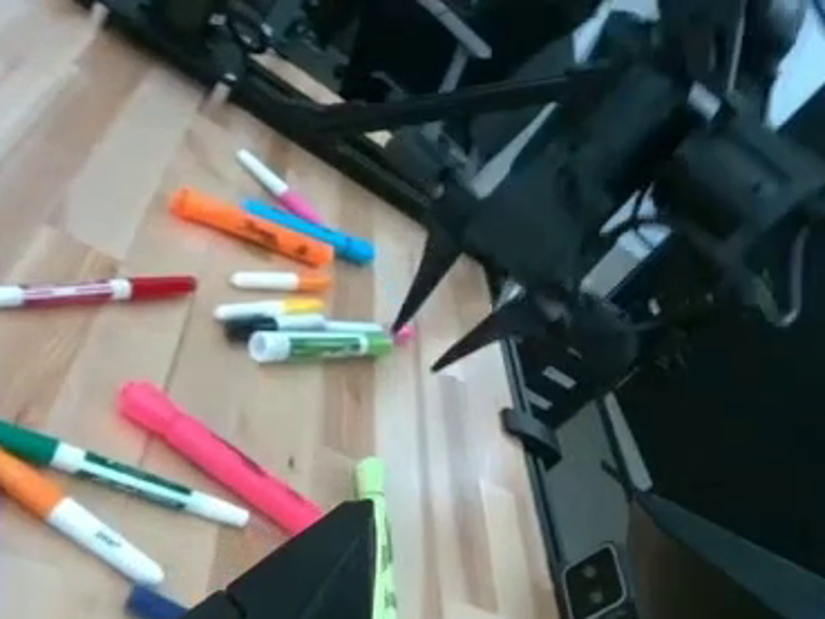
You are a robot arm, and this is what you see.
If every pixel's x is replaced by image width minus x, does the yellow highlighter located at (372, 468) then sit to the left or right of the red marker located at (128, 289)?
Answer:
Left
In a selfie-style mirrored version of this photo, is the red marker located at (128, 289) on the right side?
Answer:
Yes
